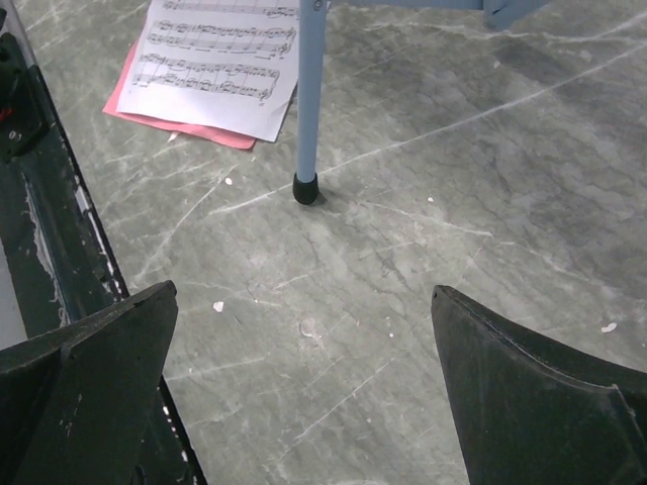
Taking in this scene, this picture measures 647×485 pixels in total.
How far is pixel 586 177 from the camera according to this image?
0.887 ft

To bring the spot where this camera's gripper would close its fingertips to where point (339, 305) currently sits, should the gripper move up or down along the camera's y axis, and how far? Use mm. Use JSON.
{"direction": "down", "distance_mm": 27}

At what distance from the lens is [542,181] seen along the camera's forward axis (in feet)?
0.918

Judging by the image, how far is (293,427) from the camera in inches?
11.92

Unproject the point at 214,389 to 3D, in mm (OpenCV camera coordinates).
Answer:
(-83, 112, 333)

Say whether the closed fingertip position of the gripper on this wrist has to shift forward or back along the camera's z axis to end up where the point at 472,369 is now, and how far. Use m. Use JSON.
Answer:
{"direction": "back", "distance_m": 0.041}

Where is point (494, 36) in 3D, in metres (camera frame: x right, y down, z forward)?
(0.124, -0.148, 0.316)

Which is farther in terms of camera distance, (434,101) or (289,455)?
(434,101)

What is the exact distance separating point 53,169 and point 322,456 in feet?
1.357

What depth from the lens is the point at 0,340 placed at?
0.437 meters

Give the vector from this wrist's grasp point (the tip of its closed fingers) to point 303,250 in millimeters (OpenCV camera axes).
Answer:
(-7, -12, 183)

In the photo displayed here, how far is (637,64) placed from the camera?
27.5 centimetres

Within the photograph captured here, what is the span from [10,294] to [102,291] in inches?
5.13

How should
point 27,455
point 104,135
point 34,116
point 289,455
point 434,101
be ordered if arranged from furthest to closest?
point 34,116, point 104,135, point 434,101, point 289,455, point 27,455

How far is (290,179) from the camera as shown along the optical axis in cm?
35.2

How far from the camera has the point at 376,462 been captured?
277 millimetres

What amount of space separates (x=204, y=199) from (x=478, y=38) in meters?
0.252

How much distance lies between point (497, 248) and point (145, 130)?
34.6cm

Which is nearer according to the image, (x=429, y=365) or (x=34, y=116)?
(x=429, y=365)

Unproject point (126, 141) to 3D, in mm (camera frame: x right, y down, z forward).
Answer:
(-199, -102, 439)

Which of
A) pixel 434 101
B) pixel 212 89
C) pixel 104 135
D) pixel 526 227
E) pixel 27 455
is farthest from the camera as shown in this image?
pixel 104 135

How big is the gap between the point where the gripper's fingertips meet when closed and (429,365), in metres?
0.161

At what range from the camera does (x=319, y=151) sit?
1.143ft

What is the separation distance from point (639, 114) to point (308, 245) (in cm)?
22.9

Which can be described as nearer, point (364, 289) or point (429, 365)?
point (429, 365)

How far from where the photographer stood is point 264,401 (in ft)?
1.035

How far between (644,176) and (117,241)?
41.5cm
